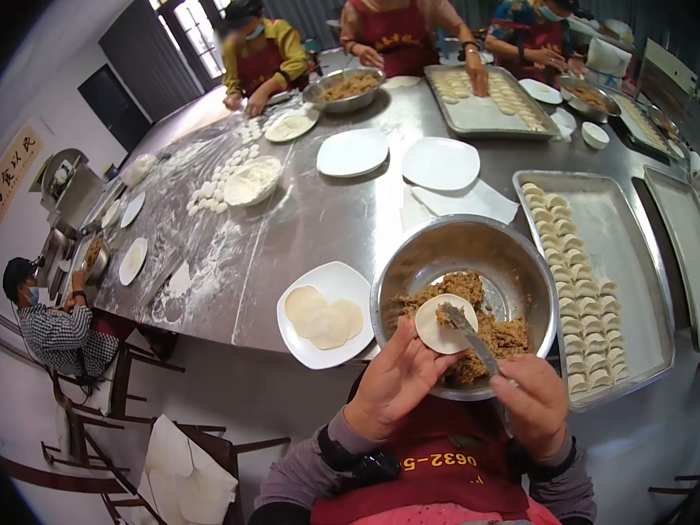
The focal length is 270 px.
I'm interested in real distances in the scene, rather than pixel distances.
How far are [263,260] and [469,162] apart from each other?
20.31 inches

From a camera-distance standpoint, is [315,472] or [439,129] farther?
[439,129]

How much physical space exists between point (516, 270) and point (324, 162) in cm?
50.4

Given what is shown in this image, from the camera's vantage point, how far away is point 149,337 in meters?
1.032

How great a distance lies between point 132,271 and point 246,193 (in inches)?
19.52

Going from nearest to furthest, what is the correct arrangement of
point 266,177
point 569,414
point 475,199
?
point 569,414, point 475,199, point 266,177

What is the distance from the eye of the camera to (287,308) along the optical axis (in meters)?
0.482

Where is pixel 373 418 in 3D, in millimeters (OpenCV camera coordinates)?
(23, 164, 247)

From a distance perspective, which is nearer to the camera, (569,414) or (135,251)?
(569,414)

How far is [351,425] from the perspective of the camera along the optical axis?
0.246m

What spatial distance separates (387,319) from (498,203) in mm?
337

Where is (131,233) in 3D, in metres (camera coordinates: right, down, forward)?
(-0.870, -0.123, 0.797)

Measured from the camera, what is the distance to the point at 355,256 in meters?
0.517

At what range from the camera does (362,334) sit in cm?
43.4

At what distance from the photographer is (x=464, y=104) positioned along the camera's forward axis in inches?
26.31

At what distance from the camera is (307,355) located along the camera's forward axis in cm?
42.7

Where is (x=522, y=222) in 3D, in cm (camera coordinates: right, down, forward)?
(37.1, -9.0, 48.6)

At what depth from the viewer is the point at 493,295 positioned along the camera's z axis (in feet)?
1.364

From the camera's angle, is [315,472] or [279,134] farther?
[279,134]

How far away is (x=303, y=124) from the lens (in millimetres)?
753

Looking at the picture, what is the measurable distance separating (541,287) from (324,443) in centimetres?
37.8

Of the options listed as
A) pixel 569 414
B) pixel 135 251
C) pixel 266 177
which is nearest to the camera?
pixel 569 414

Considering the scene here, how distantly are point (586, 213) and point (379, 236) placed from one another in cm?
48.0
